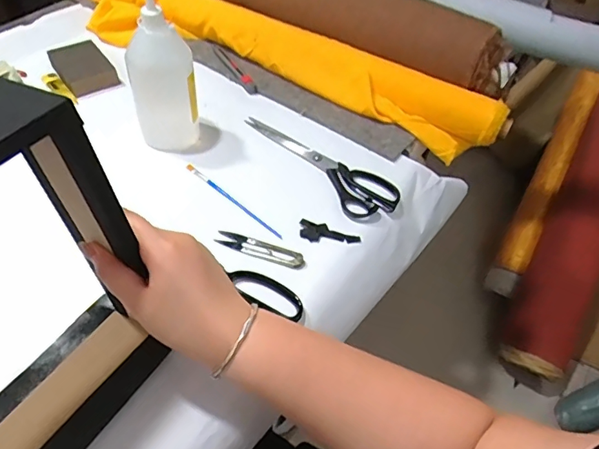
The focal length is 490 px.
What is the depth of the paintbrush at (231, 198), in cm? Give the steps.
Edge pixels: (187, 165), (281, 239)
Physical size across the view ~ 14.5 cm
Size in pixels = sqrt((281 - 187)**2 + (239 - 165)**2) = 120 px
Distance from the camera = focal length * physical size / size in pixels = 490 * 14.5 / 120 = 59.2 cm
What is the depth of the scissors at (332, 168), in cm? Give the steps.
Edge pixels: (244, 121), (400, 194)
Physical size across the view ~ 22.6 cm
Size in pixels = sqrt((400 - 244)**2 + (194 - 121)**2) = 172 px
Distance from the camera = focal length * physical size / size in pixels = 490 * 22.6 / 172 = 64.4 cm
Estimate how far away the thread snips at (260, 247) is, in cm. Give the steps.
Edge pixels: (216, 239), (304, 266)
Physical size across the view ~ 10.3 cm
Size in pixels = sqrt((304 - 216)**2 + (266 - 239)**2) = 92 px
Distance from the camera = focal length * physical size / size in pixels = 490 * 10.3 / 92 = 54.9 cm
